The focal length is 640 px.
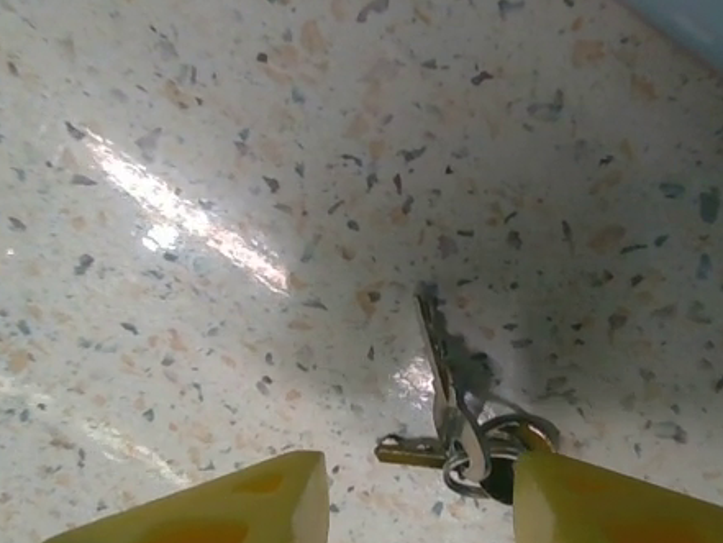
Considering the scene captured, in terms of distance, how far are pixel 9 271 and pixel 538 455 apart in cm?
8.9

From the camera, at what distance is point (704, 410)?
0.10m

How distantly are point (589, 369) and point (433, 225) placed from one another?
0.03 metres

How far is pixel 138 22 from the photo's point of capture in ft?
0.30

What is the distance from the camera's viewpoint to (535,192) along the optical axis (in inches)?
3.57

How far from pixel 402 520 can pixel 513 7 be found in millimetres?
88

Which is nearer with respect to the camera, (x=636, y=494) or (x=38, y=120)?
(x=636, y=494)

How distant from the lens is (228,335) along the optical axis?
108mm

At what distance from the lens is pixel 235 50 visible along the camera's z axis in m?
0.09

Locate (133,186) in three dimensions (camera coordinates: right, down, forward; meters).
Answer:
(-0.035, -0.013, 0.101)

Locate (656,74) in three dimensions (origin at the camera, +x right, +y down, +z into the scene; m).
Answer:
(0.039, -0.026, 0.082)

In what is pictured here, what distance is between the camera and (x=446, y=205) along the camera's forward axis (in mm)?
94

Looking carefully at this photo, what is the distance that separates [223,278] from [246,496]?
0.04 metres

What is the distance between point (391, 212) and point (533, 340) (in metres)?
0.03

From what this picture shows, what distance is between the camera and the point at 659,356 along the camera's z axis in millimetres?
97

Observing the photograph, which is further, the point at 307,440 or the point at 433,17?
the point at 307,440

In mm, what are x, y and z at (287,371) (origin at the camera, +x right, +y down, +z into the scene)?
(-12, 17, 109)

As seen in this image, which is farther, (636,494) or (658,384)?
(658,384)

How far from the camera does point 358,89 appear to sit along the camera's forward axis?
89 mm

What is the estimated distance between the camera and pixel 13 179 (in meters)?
0.10

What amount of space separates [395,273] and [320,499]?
0.112ft
